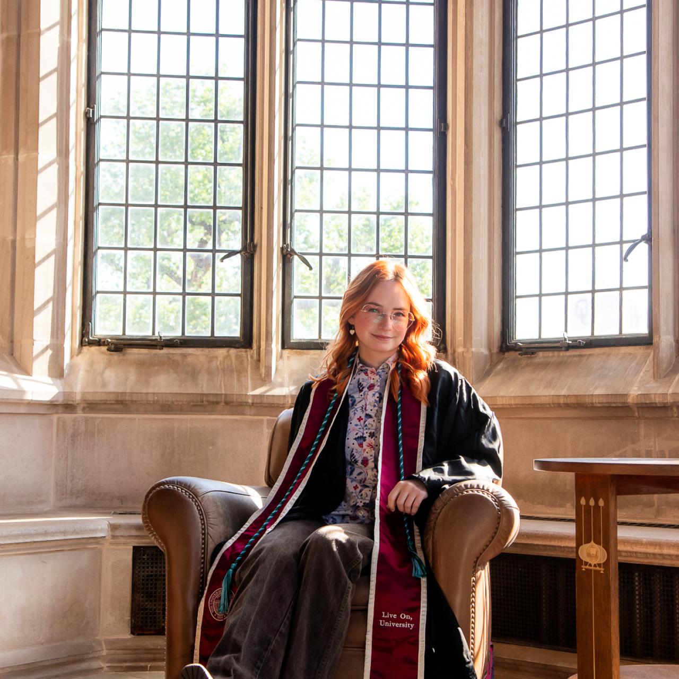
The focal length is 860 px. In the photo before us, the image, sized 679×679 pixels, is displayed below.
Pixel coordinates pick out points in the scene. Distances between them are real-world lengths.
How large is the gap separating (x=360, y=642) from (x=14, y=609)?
174 centimetres

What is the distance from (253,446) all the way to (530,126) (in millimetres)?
2117

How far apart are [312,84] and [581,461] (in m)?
2.91

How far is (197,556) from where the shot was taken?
2549 mm

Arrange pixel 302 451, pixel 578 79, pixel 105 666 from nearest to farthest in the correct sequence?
1. pixel 302 451
2. pixel 105 666
3. pixel 578 79

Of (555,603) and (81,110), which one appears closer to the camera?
(555,603)

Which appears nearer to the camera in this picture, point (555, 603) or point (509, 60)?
point (555, 603)

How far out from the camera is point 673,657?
306cm

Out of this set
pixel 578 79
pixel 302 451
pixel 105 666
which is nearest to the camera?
pixel 302 451

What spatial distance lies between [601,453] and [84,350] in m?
2.54

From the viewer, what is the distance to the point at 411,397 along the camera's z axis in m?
2.78

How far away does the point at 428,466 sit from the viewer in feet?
8.76

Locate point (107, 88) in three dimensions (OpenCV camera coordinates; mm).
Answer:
(-1216, -1313, 4500)

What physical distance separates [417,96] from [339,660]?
3102 millimetres

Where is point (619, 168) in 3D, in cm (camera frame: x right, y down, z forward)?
(133, -81, 406)

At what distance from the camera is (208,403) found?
13.6 feet

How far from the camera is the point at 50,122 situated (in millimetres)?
4250

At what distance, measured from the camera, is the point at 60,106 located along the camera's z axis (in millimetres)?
4297

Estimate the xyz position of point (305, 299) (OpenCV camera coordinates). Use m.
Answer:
(-0.17, -0.21, 4.43)

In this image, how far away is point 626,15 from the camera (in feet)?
13.4

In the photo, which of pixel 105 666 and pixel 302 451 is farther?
pixel 105 666

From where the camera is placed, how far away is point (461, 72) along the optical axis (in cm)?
432

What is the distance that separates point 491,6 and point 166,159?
1844 mm
